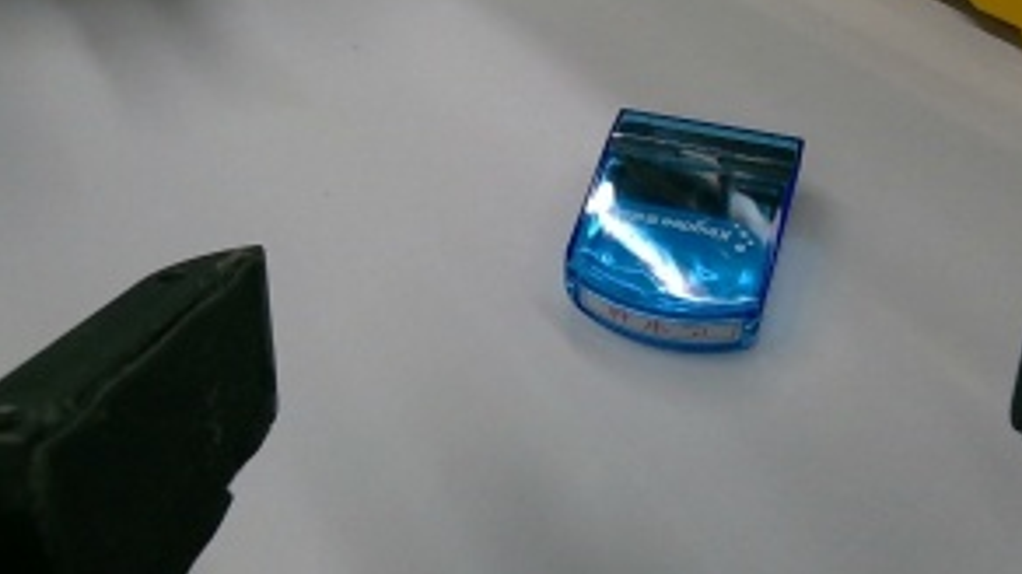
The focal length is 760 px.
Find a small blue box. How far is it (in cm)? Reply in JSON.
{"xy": [673, 250], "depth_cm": 17.7}
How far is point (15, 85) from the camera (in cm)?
28.0
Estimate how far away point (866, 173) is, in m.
0.213
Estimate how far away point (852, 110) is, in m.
0.231
